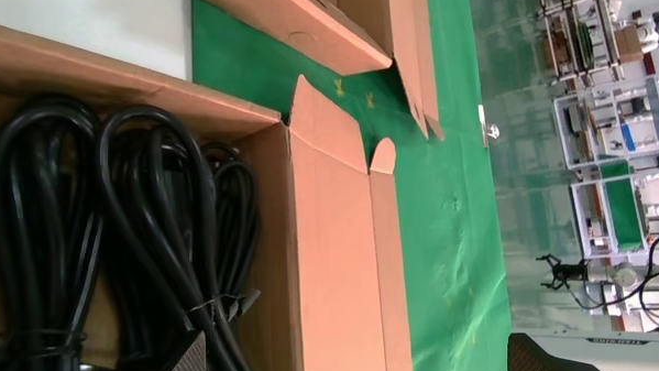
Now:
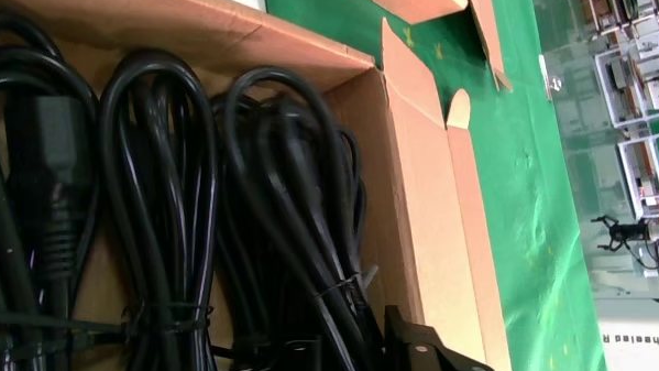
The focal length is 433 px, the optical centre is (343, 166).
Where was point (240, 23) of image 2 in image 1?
[143, 84]
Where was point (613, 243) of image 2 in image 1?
[555, 282]
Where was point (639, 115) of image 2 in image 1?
[592, 158]
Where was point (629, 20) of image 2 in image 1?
[586, 69]
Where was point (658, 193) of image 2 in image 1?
[605, 234]
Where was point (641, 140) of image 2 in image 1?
[593, 182]
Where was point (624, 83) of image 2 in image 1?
[579, 127]
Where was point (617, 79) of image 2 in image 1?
[573, 123]
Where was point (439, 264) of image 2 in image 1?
[336, 304]
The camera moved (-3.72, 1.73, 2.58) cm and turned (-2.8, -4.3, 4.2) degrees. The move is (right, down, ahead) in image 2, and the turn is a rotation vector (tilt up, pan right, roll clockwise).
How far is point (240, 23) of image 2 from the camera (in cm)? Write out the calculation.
Match in image 1: (143, 84)
Lens distortion: small
With the camera's turn undone = (143, 84) rotated by (2.8, 4.3, -4.2) degrees = (173, 78)
Parallax in x = 173 - 240 = -67 px
Pixels from centre = 173 - 343 = -170 px
Depth = (focal length * move right - pixels from centre * move ahead) / parallax = (433 * (-3.72) - (-170) * 2.58) / (-67) = (-1610.76 - (-438.6)) / (-67) = -1172.16 / (-67) = 17.5 cm
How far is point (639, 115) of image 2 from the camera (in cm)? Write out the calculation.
Match in image 1: (592, 158)
Lens distortion: small
With the camera's turn undone = (592, 158) rotated by (2.8, 4.3, -4.2) degrees = (636, 116)
Parallax in x = 636 - 639 = -3 px, too small to triangulate
Estimated depth: about 444.1 cm
